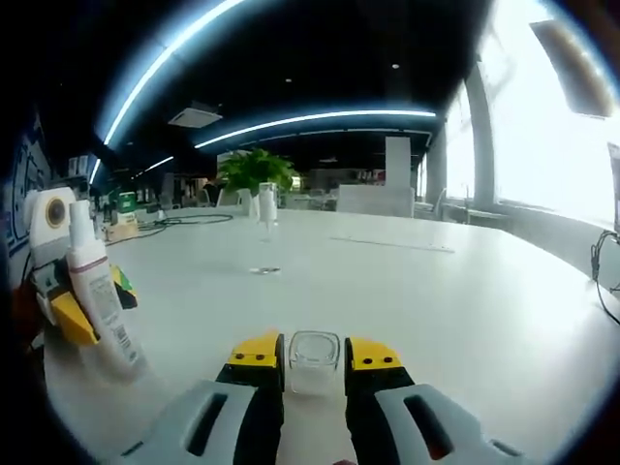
The estimated distance from the surface at (475,327) to the surface at (166,258) is 18.6 in.
The straight-line distance between the green plant at pixel (254,170) and the white table at pixel (436,310) is 32.0 in.
In the depth comparison of the surface at (436,108) and the white table at pixel (436,310), the closer one is the white table at pixel (436,310).
distance from the surface at (436,108) to the surface at (387,360) is roughly 171.0 in
The green plant at pixel (254,170) has a depth from the camera of 31.2 in.
A string stretched from the surface at (269,230) to the surface at (215,240) would measure 10.3 in.
Relative to the camera, the surface at (269,230) sits at a depth of 10.5 in.
In this photo, of the surface at (167,314) and the surface at (387,360), the one closer to the camera is the surface at (387,360).
